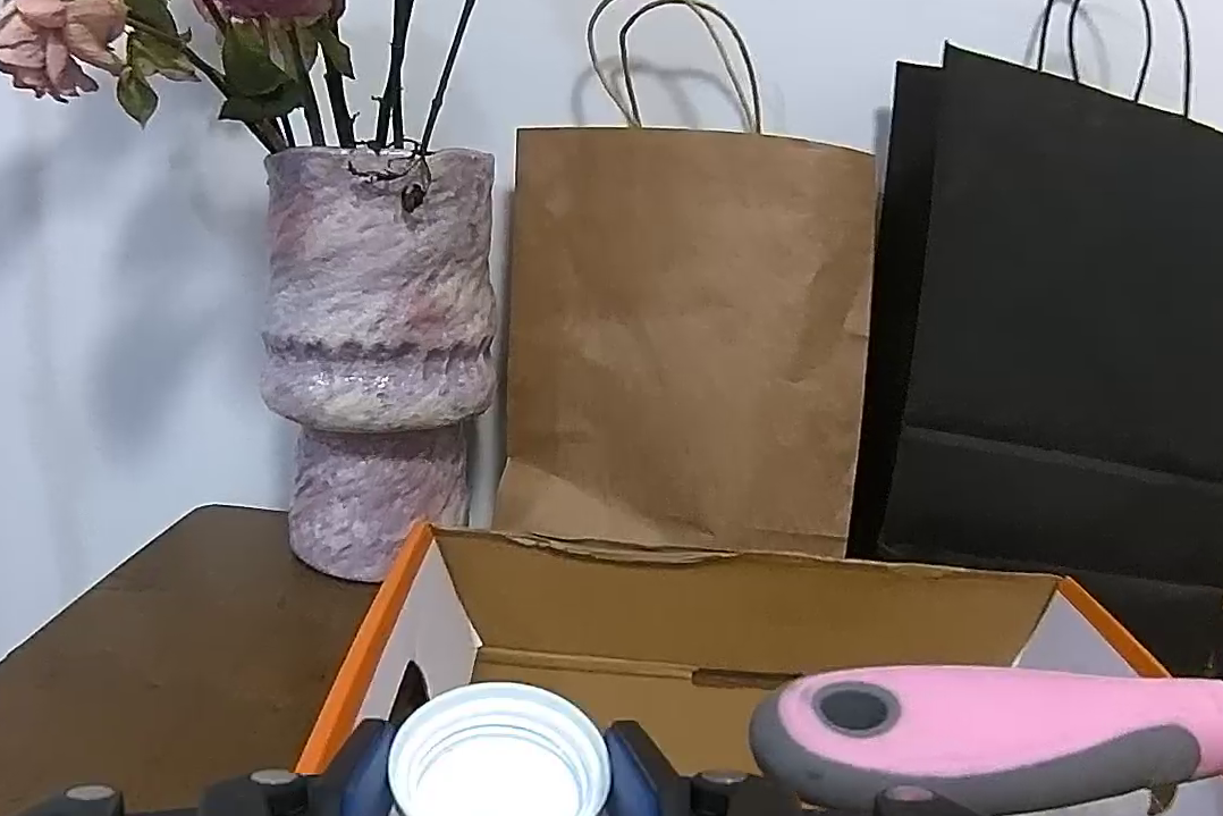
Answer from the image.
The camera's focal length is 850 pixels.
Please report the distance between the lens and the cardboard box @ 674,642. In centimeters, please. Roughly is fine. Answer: ~40cm.
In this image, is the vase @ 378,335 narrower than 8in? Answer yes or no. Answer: Yes.
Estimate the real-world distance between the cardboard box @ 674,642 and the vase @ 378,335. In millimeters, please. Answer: ~211mm.
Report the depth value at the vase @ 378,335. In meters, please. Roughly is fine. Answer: ~0.41m.
